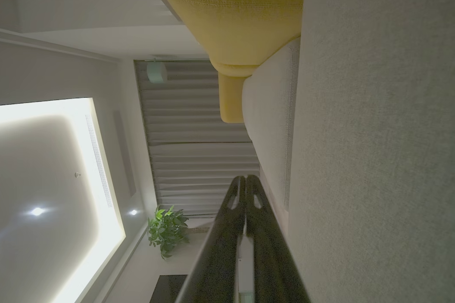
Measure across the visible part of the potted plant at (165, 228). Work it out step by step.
True span ≈ 65.9 cm
Opposite edges: (155, 214), (178, 244)
Apparent span = sqrt((178 - 155)^2 + (244 - 214)^2) = 38 px
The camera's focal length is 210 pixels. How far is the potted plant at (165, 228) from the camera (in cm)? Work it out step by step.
Distance from the camera = focal length * true span / apparent span = 210 * 65.9 / 38 = 364.2 cm
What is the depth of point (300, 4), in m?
0.48
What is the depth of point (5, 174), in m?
1.62
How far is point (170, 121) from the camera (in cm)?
383.8
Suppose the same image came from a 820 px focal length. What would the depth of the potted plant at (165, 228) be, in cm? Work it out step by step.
Distance from the camera = focal length * true span / apparent span = 820 * 65.9 / 38 = 1422.1 cm
